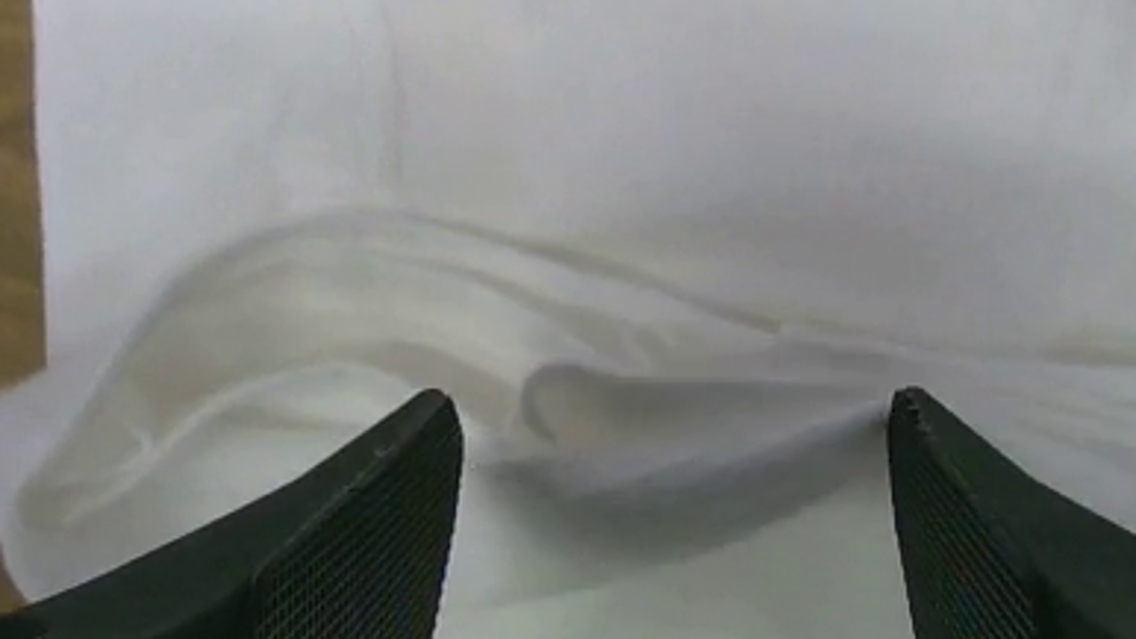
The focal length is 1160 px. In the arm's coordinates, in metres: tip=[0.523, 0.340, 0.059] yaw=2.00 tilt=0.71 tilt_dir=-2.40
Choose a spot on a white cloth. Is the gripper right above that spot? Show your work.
White cloth: at (663, 7)
Spot straight below the gripper: (725, 353)
Gap right in the image ≈ -0.009 m
Gap up in the image ≈ 0.052 m
Image right, in the arm's axes = (cos(yaw), sin(yaw)) = (cos(2.00), sin(2.00)) = (-0.416, 0.909)
Image up, in the arm's axes = (-sin(yaw), cos(yaw)) = (-0.909, -0.416)
Move = gap right × image right + gap up × image up = -0.009 × (-0.416, 0.909) + 0.052 × (-0.909, -0.416) = (-0.044, -0.030) m
New position = tip + move = (0.523, 0.340) + (-0.044, -0.030) = (0.479, 0.310) m
Distance to move = √((-0.044)² + (-0.030)²) = 0.053 m
Lined up (within 0.02 m)? 0.053 ≥ 0.02, so no
